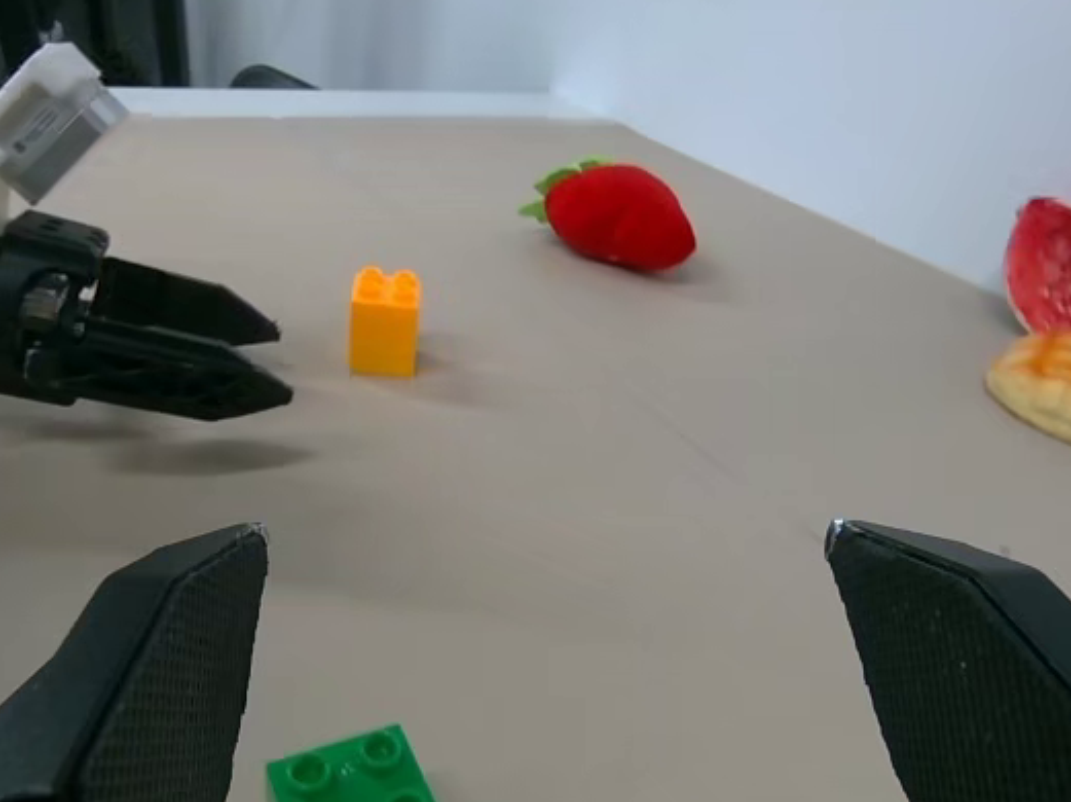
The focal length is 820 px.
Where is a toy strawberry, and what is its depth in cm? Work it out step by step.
Location: (611, 210)
Opposite edges: (550, 174), (687, 258)
Span in the image = √((687 - 550)² + (258 - 174)²) = 161 px
Actual span ≈ 10.3 cm
Depth = focal length · actual span / span in the image = 820 · 10.3 / 161 = 52.5 cm
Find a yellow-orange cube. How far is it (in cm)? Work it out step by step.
Location: (387, 299)
Opposite edges: (381, 375), (386, 274)
Span in the image = √((386 - 381)² + (375 - 274)²) = 101 px
Actual span ≈ 4.6 cm
Depth = focal length · actual span / span in the image = 820 · 4.6 / 101 = 37.3 cm
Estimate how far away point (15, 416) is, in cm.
30.9
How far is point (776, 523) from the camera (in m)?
0.320
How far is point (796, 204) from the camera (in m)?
0.713
